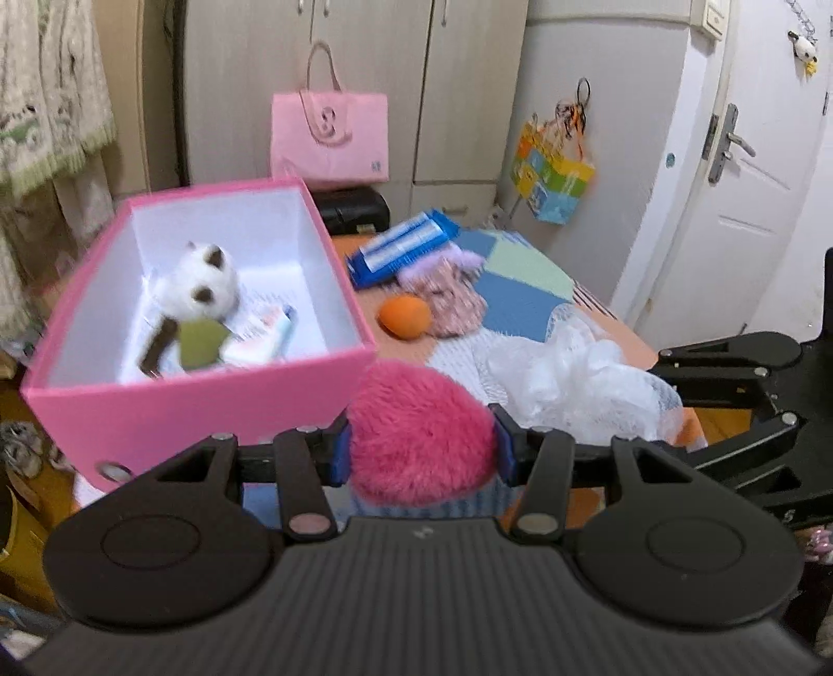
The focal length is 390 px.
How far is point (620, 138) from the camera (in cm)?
81.4
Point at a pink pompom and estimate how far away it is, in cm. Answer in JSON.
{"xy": [423, 437], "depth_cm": 12.2}
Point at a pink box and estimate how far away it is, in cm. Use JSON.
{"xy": [180, 407], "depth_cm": 16.2}
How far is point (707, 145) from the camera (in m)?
0.693
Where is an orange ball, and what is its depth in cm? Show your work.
Position in the image: (406, 315)
Edges: (385, 301), (426, 330)
Size in the image = sqrt((426 - 385)^2 + (330 - 301)^2) = 50 px
Physical size: about 4.8 cm
Depth = focal length * physical size / size in the image = 390 * 4.8 / 50 = 37.4 cm
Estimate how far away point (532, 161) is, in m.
1.017
